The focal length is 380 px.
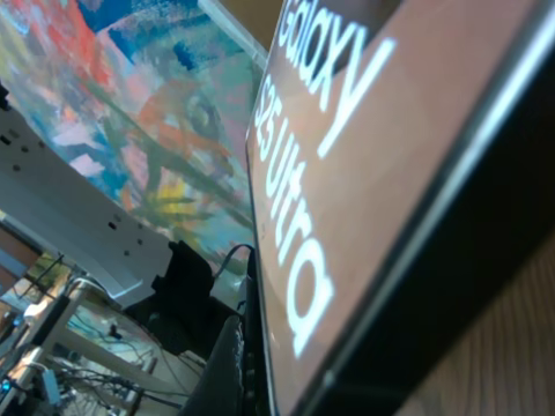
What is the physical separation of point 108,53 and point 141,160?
0.35 meters

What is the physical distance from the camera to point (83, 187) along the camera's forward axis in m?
0.31

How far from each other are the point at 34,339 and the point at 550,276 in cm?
154.3

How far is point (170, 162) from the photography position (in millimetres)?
1123

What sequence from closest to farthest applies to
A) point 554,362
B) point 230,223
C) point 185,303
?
point 554,362 < point 185,303 < point 230,223

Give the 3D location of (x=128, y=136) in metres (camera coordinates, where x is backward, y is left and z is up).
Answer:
(-1.086, 0.444, 0.213)

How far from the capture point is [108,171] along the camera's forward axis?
124.1 centimetres

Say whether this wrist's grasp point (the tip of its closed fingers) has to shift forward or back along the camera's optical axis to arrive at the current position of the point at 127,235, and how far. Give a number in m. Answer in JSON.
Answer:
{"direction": "forward", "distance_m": 0.237}

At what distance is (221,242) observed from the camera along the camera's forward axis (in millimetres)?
1377

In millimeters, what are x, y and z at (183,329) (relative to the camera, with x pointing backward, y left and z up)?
(-365, 94, -121)

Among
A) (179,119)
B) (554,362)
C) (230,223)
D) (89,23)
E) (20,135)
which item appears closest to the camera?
(554,362)

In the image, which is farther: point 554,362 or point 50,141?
point 50,141

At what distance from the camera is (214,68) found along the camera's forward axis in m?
0.84

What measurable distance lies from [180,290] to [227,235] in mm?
973

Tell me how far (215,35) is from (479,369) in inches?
29.57

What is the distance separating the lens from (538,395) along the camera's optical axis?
23.8 centimetres

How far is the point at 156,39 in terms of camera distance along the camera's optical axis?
2.693 feet

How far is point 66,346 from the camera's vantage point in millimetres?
1357

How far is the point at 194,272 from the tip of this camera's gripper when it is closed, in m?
0.29

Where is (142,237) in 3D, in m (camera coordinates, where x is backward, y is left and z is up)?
(-0.344, 0.127, -0.028)

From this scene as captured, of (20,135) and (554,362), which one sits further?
(20,135)

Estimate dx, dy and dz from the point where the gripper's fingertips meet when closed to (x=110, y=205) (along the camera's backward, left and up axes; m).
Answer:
(-0.233, 0.143, 0.037)

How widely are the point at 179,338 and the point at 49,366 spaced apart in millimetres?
1226

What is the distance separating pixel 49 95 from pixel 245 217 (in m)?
0.69

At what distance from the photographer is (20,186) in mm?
271

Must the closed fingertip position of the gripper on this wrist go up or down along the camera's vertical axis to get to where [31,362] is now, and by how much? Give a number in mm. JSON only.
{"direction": "down", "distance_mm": 485}

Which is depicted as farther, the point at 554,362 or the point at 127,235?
the point at 127,235
